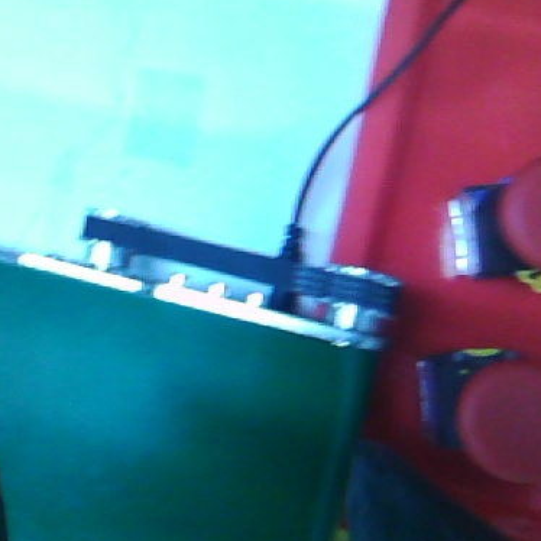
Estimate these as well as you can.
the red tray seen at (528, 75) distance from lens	29.5 cm
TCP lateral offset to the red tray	14.3 cm to the right
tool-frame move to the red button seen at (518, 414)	10.7 cm to the right, 3.9 cm down, 10.4 cm forward
